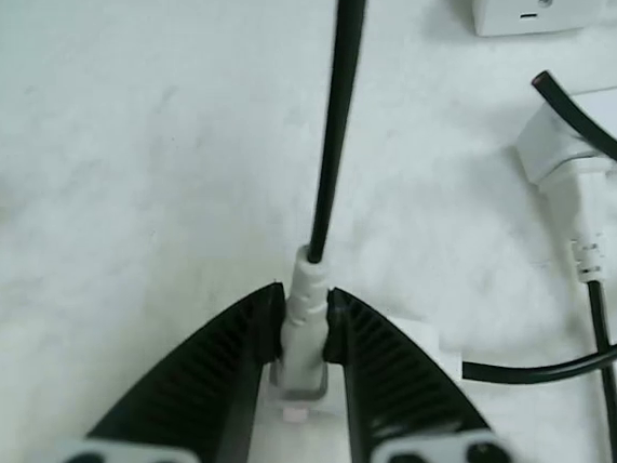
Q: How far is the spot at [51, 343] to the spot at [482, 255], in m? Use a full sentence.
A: The segment joining the spot at [51, 343] and the spot at [482, 255] has a length of 0.156 m.
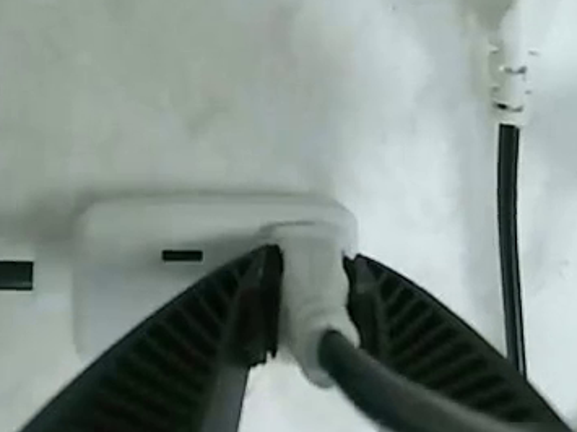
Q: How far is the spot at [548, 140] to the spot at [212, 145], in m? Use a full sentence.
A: The segment joining the spot at [548, 140] and the spot at [212, 145] has a length of 0.069 m.
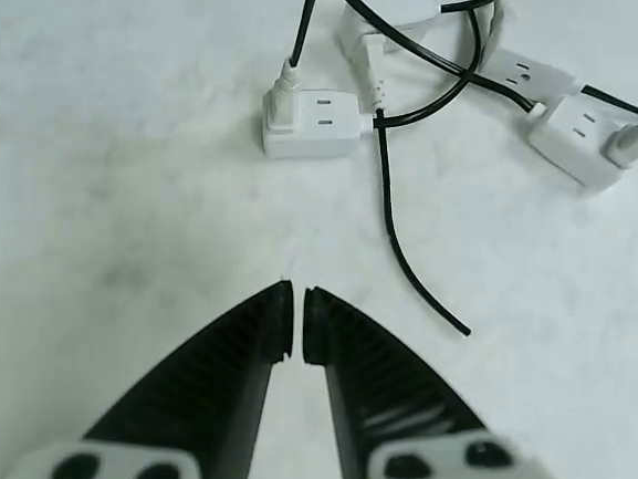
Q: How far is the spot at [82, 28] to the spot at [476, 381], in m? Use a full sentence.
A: The segment joining the spot at [82, 28] and the spot at [476, 381] has a length of 0.292 m.
